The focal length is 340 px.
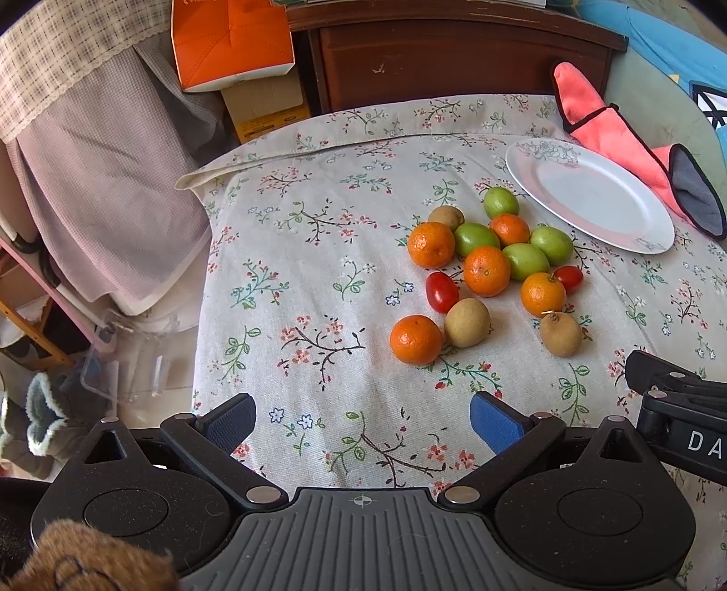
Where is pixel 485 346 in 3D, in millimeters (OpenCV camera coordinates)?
(75, 19, 202)

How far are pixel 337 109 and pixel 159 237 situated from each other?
1.126ft

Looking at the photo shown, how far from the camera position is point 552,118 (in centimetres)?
36.9

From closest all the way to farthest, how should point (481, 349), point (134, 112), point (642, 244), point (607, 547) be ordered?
1. point (607, 547)
2. point (481, 349)
3. point (642, 244)
4. point (134, 112)

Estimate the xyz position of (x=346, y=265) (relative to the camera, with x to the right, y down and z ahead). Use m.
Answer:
(-0.014, -0.037, 0.253)

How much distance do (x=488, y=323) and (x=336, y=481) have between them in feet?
0.409

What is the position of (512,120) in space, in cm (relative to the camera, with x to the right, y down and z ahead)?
(19.2, -25.3, 35.9)

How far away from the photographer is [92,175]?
33.7 cm

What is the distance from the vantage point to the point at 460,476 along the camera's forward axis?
0.160 metres

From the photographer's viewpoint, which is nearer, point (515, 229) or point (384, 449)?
point (384, 449)

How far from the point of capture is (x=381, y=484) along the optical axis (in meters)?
0.163

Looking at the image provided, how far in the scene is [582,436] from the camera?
81 mm

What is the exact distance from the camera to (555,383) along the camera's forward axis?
0.180m

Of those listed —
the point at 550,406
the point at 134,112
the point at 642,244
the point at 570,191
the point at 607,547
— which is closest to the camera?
the point at 607,547

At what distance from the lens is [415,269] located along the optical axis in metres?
0.243

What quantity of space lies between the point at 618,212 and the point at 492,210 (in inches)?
6.19

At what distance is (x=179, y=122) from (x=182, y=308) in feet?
1.129

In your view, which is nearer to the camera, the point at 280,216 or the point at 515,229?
the point at 515,229

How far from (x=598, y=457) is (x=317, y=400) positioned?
15.5 centimetres

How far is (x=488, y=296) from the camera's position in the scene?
0.707 ft

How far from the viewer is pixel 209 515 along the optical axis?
51mm

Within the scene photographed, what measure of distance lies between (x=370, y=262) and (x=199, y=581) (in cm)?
23.1
